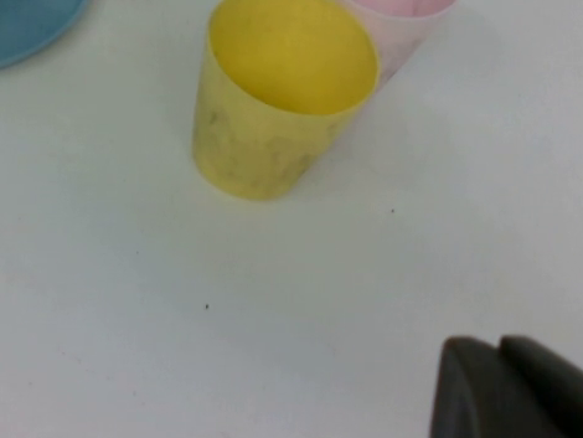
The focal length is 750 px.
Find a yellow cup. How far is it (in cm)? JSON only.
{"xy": [290, 62], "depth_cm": 36.2}
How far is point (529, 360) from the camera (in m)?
0.104
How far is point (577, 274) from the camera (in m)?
0.388
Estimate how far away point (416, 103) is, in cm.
43.2
